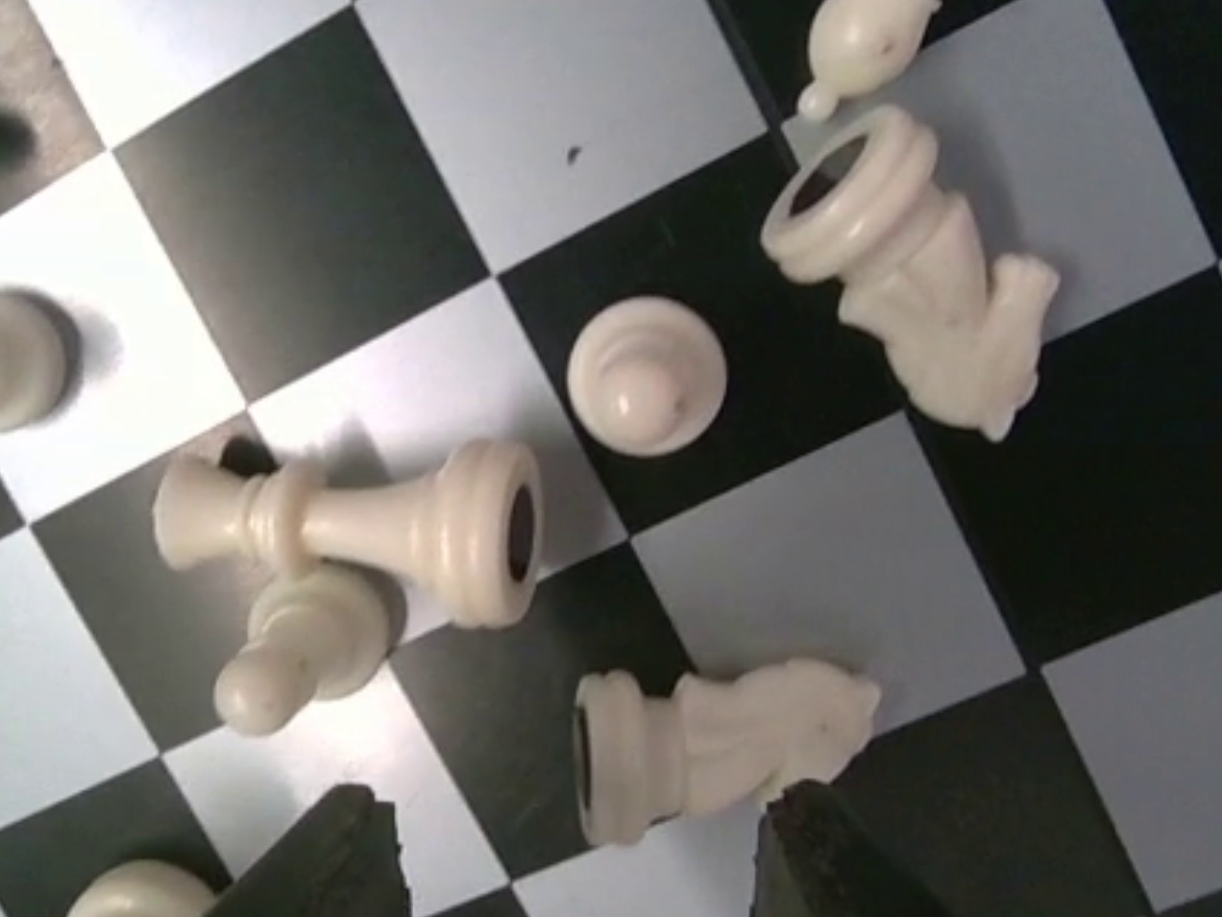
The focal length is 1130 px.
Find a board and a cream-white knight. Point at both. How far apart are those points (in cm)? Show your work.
Board: at (353, 67), depth: about 11.7 cm
Cream-white knight: at (955, 321), depth: about 10.5 cm
Difference in the image plane: about 6.5 cm
Depth difference = 11.7 - 10.5 = 1.2 cm
Distance = sqrt(difference in the image plane^2 + depth difference^2) = sqrt(6.5^2 + 1.2^2) = 6.6 cm
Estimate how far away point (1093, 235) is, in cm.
11.1
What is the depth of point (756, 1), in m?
0.111
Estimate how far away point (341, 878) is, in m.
0.075
